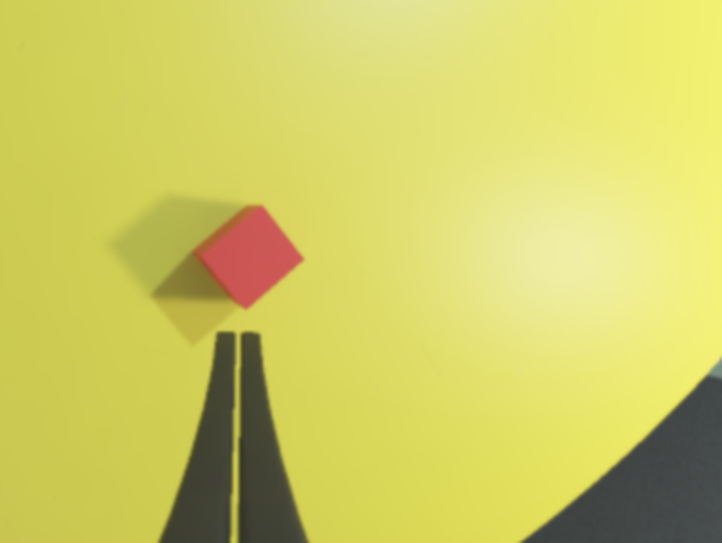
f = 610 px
**Question:** Between the spot at (154, 392) and the block located at (249, 256), what's the distance?
**Answer:** around 86mm

**Question:** Tell me the distance from the viewpoint to the block located at (249, 256).
**Answer:** around 267mm

**Question:** Relative to the spot at (154, 392), how far back does the spot at (472, 277) sit?
**Answer:** around 71mm

**Question:** which one is more distant the spot at (543, 163) or the spot at (150, 184)
**Answer:** the spot at (543, 163)

**Question:** Distance of the spot at (357, 308) from the lens?
**Answer:** around 324mm

**Question:** Please compute the straight-line distance between the spot at (472, 277) and the spot at (543, 163).
**Answer:** around 88mm

**Question:** Tell me how far it is between the spot at (152, 267) and the spot at (357, 308).
**Answer:** around 110mm

**Question:** If you stretched a string from the spot at (91, 150) straight to the spot at (150, 184), how long would it be?
**Answer:** around 33mm

